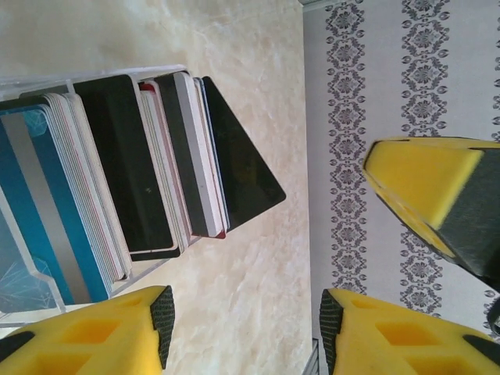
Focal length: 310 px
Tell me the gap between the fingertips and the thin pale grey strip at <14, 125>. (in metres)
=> ~0.106 metres
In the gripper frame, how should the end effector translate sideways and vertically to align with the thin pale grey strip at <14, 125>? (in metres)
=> left 0.087 metres, up 0.044 metres
